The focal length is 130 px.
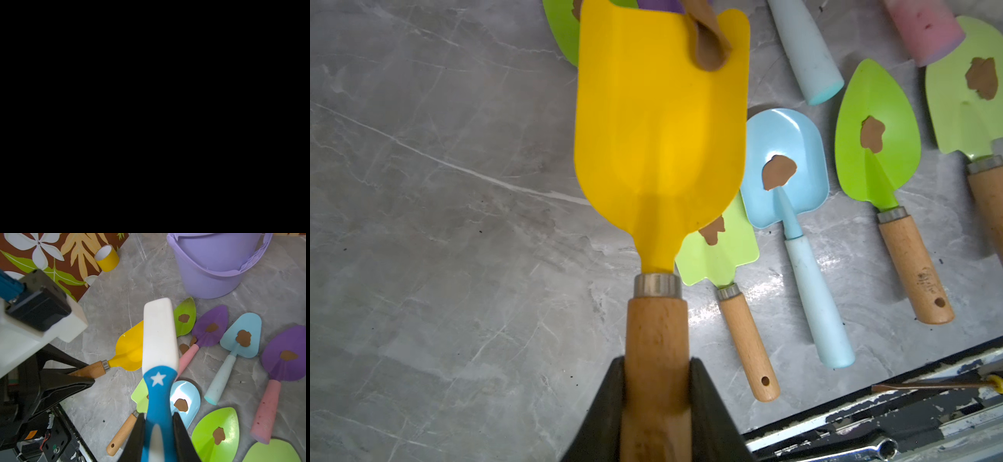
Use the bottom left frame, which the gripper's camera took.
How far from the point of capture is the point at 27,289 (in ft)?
0.30

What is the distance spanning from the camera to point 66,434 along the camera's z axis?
34.1 cm

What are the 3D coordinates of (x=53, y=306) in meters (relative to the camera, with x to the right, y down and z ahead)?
(-0.075, -0.029, 0.099)

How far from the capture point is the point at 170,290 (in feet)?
1.32

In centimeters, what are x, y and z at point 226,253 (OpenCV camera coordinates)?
(12.9, -15.4, 22.0)

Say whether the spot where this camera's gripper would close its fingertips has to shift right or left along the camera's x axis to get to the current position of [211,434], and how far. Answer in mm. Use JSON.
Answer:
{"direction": "right", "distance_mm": 108}

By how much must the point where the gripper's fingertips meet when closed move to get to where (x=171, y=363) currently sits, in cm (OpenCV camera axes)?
(1.2, -3.8, 1.3)

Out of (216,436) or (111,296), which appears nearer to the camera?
(216,436)

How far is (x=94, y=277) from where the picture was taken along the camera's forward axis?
613 millimetres

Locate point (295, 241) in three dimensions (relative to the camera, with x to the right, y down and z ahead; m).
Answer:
(0.368, -0.255, 0.321)

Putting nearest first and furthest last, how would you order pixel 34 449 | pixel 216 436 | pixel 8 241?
1. pixel 216 436
2. pixel 34 449
3. pixel 8 241

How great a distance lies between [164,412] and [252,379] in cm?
25.4

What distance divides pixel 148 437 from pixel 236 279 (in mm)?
347

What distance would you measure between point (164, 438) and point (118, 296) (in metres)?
0.48

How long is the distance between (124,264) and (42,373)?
53.3 cm

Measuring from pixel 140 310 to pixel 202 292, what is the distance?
0.629 feet

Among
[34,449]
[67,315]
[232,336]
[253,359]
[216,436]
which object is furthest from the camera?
[34,449]

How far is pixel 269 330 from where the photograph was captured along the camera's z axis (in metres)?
0.27

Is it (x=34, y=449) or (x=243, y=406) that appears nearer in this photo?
(x=243, y=406)

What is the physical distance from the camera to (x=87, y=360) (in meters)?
0.42

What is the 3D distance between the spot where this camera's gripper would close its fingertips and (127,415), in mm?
248

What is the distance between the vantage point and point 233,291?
330 mm

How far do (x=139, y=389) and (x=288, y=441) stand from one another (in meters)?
0.28

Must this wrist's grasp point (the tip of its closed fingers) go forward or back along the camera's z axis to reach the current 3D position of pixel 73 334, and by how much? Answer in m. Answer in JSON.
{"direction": "forward", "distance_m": 0.027}

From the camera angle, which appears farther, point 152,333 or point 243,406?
point 243,406

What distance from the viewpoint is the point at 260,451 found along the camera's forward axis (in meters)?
0.21

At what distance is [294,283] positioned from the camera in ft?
0.94
